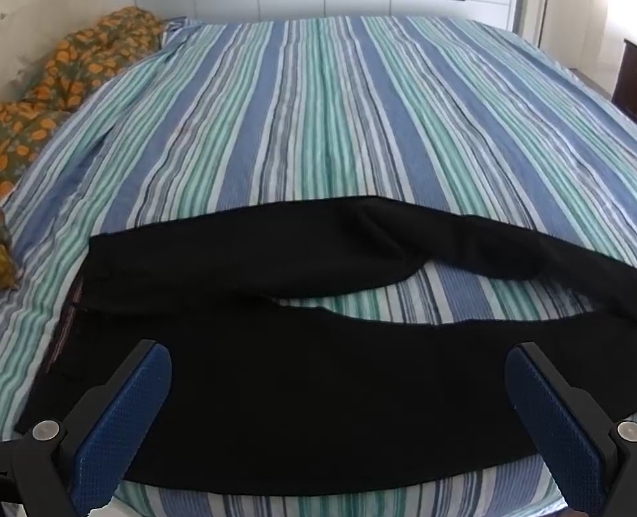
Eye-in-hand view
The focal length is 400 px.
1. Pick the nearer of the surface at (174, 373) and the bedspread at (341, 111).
surface at (174, 373)
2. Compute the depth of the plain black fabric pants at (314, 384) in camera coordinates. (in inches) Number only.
15.0
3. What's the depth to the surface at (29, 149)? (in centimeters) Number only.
62.4
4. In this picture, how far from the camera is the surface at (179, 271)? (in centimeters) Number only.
48.6
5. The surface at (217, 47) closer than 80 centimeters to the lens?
No.
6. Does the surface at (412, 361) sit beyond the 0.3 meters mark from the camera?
Yes.
